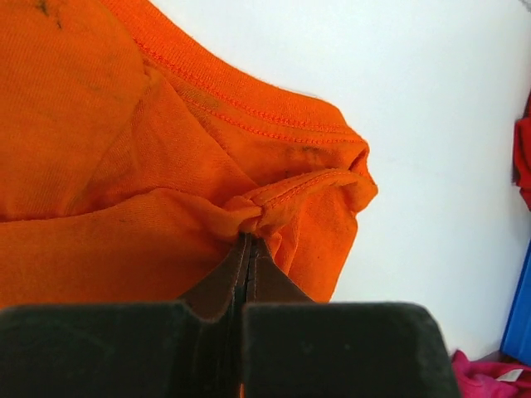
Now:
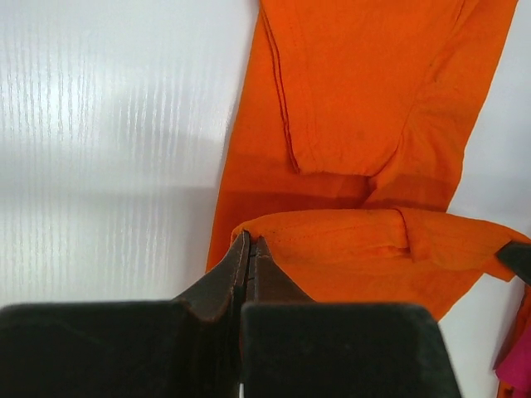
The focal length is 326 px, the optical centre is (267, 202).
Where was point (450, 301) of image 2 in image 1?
out of view
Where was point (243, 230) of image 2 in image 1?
moved
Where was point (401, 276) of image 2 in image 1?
out of view
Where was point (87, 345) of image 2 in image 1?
on the gripper
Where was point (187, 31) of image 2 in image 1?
out of view
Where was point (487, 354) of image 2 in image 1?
out of view
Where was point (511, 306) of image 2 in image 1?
out of view
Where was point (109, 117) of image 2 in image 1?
out of view
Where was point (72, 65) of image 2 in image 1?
out of view
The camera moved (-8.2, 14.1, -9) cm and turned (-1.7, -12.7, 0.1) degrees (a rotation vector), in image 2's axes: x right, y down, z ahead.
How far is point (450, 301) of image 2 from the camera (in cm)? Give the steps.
In image 1: out of view, so can't triangulate
Depth ≈ 25.6 cm
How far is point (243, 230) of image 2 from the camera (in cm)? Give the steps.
In image 1: it moved, so can't triangulate
Depth ≈ 15.6 cm
